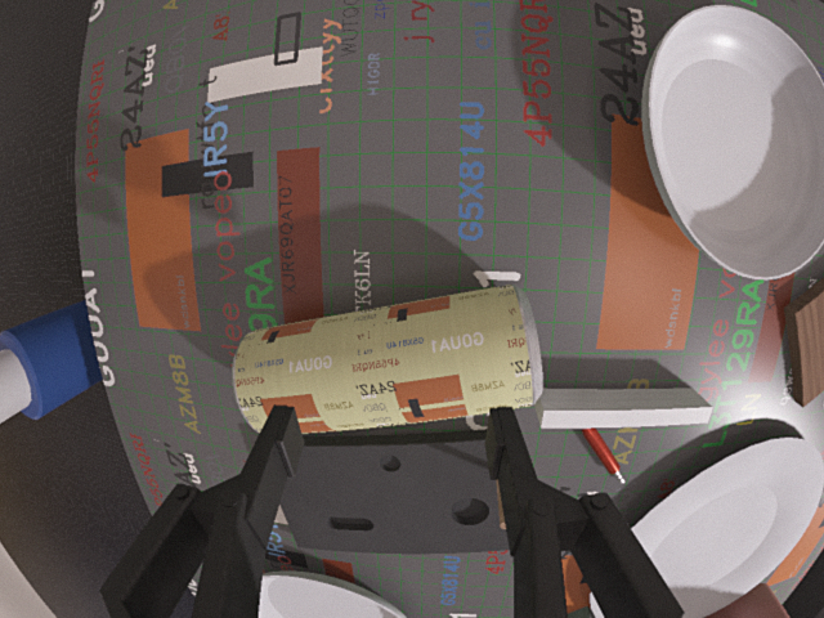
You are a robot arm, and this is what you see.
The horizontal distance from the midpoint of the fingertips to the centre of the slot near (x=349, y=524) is 13.2 cm.
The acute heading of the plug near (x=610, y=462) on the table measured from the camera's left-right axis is 51°.
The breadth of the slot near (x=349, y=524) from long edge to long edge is 1.2 cm.
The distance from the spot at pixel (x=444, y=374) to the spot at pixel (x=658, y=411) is 11.7 cm.
